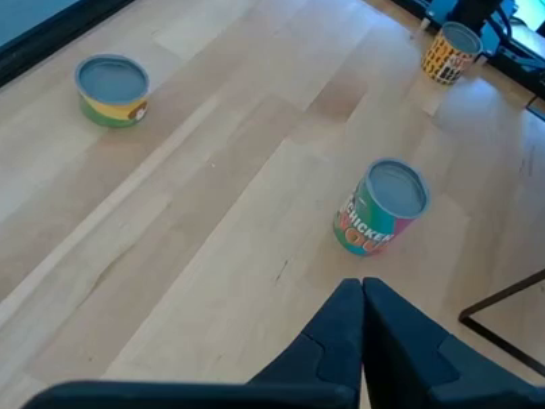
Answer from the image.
open gripper how much for the can seen at (386,203)?
=> The can seen at (386,203) measures 0.057 meters across.
Whats the length of the can seen at (386,203)
=> At its longest, the can seen at (386,203) measures roughly 0.101 meters.
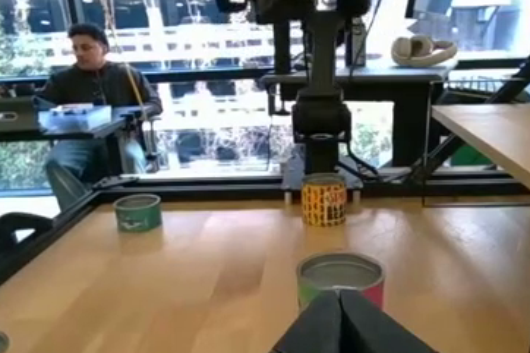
open gripper how much for the orange-sided can?
=> The orange-sided can measures 0.060 meters across.
